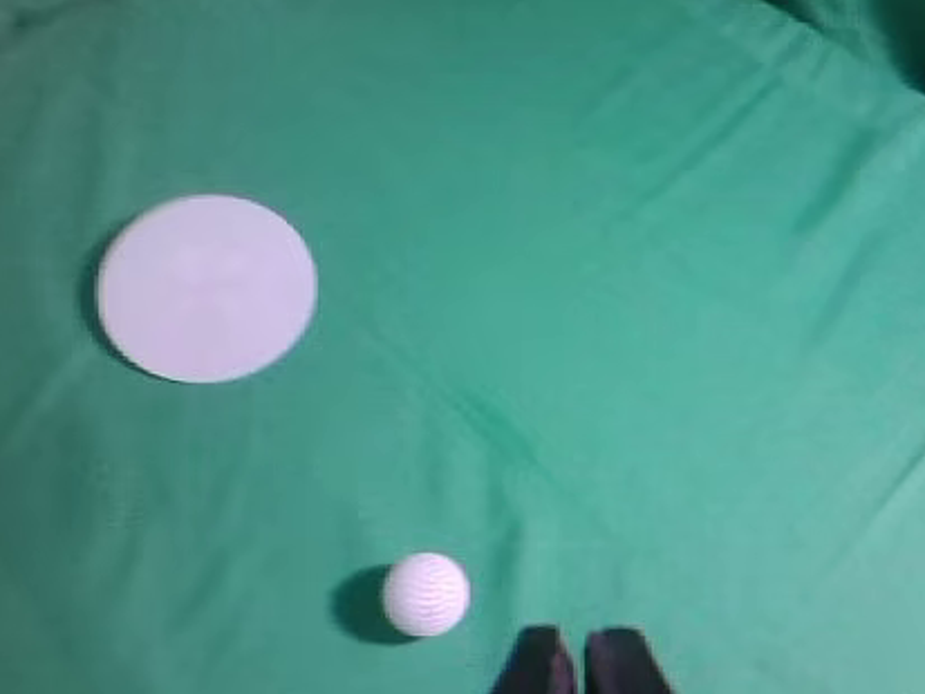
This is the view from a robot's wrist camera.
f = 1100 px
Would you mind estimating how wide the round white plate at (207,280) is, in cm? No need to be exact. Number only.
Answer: 13
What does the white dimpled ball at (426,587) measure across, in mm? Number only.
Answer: 40
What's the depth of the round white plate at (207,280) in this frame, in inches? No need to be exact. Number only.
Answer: 26
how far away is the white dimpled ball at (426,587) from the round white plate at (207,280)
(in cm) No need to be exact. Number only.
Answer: 25
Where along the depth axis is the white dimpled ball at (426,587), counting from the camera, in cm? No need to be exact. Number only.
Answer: 52
